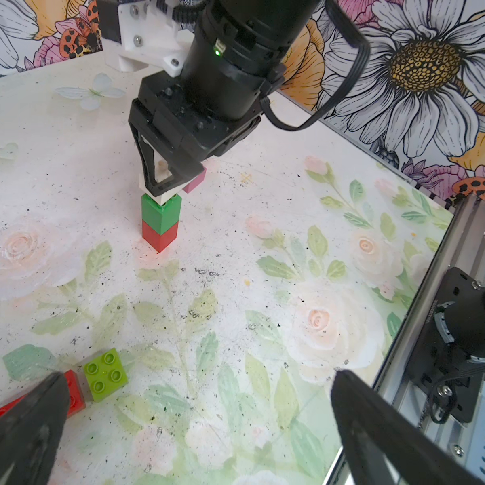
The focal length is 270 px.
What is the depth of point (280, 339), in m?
0.31
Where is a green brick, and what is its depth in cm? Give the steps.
Location: (162, 216)
Edges: (142, 214), (179, 215)
Apparent size = √((179 - 142)² + (215 - 214)²) = 37 px
Real size ≈ 4.2 cm
Depth = focal length · real size / apparent size = 270 · 4.2 / 37 = 30.6 cm
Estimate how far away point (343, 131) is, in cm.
62.3
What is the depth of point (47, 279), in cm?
30.1
